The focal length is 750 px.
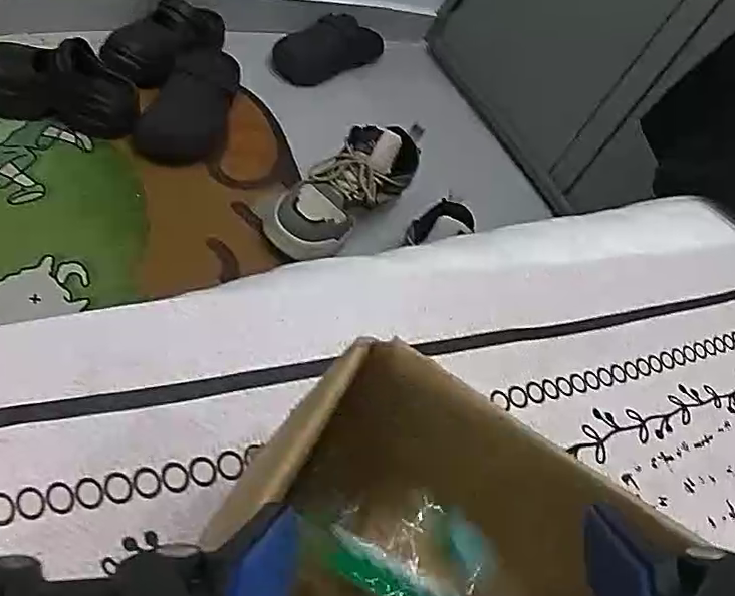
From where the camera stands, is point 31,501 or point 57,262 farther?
point 57,262

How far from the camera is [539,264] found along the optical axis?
391mm

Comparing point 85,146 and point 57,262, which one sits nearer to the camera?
point 57,262

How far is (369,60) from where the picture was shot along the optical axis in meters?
1.367

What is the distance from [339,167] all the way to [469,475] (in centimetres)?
81.8

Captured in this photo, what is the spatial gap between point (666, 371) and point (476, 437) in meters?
0.227

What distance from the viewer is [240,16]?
1249mm

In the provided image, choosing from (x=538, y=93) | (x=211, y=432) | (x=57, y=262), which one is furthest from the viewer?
(x=538, y=93)

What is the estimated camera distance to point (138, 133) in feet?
3.198

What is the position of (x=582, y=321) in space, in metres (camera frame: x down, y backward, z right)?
(0.012, -0.378, 0.112)

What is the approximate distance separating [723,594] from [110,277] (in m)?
0.824

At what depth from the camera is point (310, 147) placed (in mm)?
1151

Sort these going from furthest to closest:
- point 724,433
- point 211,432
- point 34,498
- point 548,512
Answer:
point 724,433 > point 211,432 > point 34,498 > point 548,512

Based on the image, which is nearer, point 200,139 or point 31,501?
point 31,501

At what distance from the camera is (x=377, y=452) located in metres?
0.210

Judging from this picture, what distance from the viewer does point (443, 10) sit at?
1482 millimetres

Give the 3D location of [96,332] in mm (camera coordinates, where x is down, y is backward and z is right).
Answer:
(12, -262, -100)

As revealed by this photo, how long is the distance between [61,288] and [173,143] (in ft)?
0.925

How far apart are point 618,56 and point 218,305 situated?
1080 mm

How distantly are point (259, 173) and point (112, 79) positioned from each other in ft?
0.822

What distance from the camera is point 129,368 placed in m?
0.260

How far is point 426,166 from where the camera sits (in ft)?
4.058

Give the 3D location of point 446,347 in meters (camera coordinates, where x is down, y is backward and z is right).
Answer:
(0.022, -0.326, 0.034)
